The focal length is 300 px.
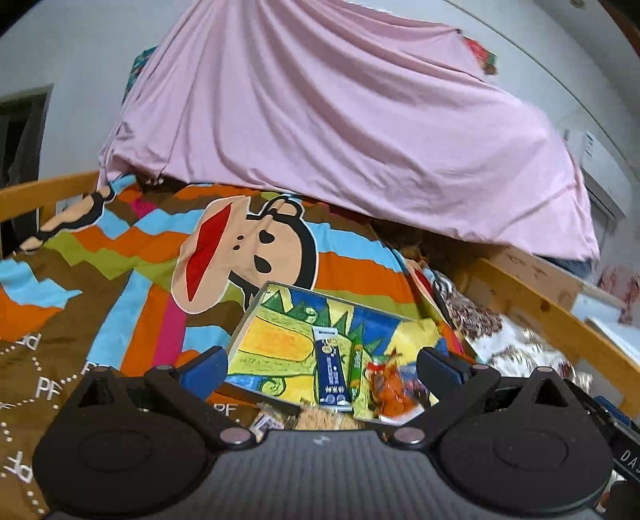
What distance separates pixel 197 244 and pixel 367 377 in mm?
378

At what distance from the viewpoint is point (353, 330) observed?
539mm

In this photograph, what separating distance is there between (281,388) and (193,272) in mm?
259

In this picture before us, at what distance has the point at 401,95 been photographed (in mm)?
674

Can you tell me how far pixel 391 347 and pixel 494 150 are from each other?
585 millimetres

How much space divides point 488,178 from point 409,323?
45.7 centimetres

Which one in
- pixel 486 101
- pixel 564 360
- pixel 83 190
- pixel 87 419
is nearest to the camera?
pixel 87 419

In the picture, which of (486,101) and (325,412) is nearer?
(325,412)

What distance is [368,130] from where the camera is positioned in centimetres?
68.9

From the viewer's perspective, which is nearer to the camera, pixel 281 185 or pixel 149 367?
pixel 149 367

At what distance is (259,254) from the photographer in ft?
1.928

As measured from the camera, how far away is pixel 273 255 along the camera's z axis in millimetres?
605

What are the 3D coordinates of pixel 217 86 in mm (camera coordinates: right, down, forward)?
(-321, -584, 726)

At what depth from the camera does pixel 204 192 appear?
0.664 m

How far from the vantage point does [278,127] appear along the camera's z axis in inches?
29.09

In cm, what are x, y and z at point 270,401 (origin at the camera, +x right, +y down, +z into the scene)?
(-6.4, 15.4, 34.4)

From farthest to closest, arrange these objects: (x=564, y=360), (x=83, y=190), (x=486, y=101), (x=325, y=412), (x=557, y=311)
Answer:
(x=486, y=101)
(x=83, y=190)
(x=557, y=311)
(x=564, y=360)
(x=325, y=412)

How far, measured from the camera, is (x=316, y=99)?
0.704m

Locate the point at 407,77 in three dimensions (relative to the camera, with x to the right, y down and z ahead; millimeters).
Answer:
(233, -546, 650)

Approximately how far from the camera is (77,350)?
257mm

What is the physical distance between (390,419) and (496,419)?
342mm

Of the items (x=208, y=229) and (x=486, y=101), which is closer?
(x=208, y=229)

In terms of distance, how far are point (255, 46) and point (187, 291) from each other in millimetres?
774
